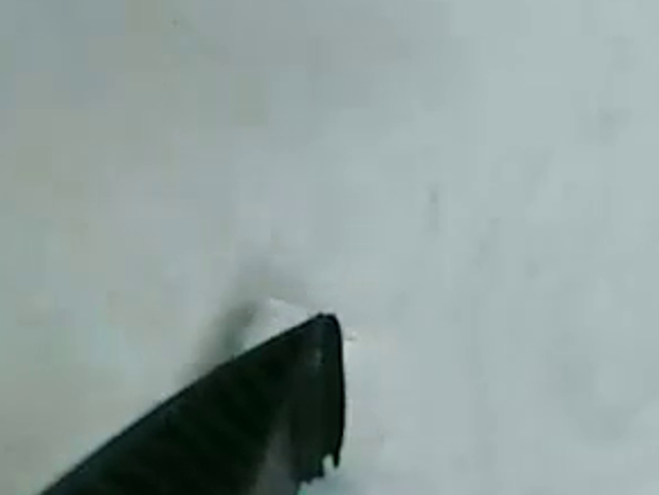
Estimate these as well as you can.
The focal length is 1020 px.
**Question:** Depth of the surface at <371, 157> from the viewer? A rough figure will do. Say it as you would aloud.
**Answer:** twenty-two centimetres

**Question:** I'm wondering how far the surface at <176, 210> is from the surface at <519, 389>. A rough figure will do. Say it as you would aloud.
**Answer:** eight centimetres

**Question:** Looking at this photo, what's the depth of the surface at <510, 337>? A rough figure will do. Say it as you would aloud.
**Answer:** twenty-one centimetres

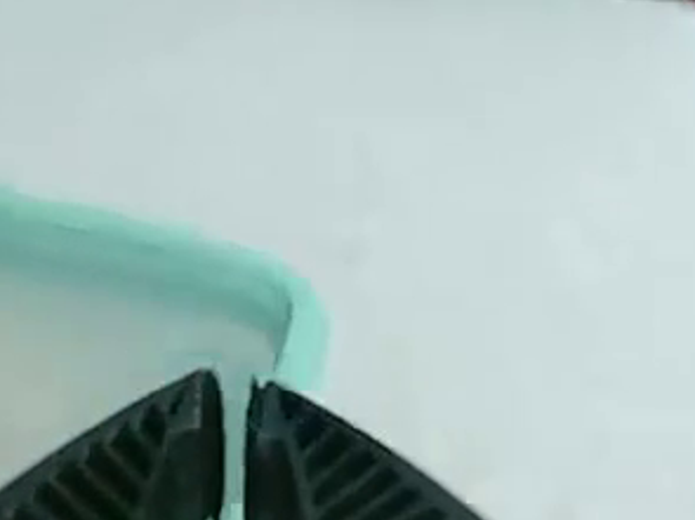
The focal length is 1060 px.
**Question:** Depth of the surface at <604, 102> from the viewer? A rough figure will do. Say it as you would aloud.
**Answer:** thirty-eight centimetres

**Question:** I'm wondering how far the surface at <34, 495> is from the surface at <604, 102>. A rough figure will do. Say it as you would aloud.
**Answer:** thirty-one centimetres

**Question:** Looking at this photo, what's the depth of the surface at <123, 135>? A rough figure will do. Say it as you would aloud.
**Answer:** thirty-two centimetres

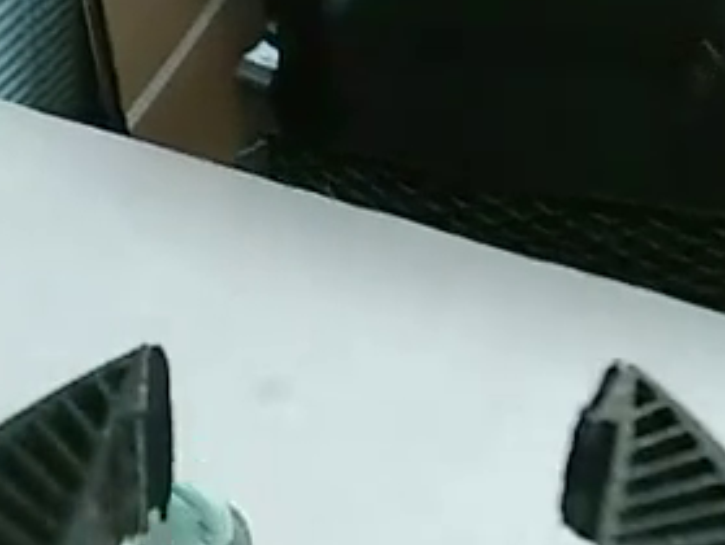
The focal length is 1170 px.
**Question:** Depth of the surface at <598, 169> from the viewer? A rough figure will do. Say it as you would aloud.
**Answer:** sixty-eight centimetres

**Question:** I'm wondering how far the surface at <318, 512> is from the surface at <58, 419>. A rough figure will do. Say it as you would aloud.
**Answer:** thirty-three centimetres

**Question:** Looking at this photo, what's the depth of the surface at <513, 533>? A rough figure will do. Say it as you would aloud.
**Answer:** forty-four centimetres

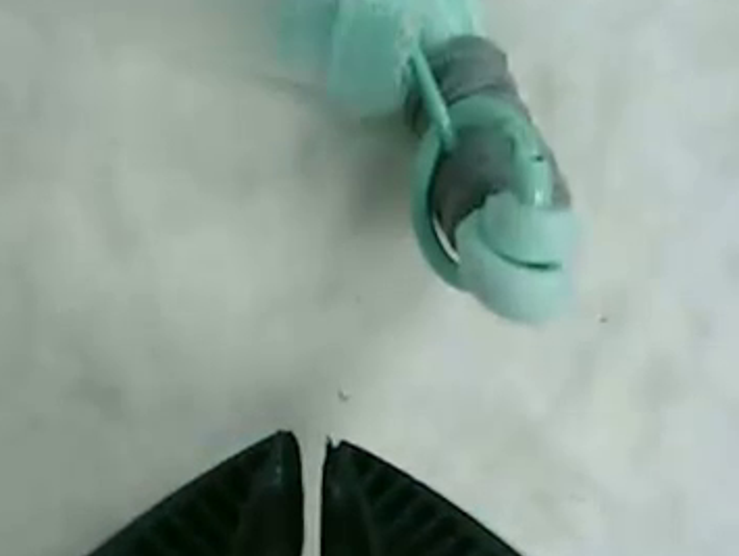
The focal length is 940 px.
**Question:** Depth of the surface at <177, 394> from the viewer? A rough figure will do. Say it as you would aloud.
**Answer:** fifteen centimetres

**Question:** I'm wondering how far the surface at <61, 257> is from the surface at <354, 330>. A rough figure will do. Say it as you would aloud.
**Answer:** five centimetres

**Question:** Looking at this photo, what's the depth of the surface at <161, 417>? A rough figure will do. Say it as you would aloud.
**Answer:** fifteen centimetres

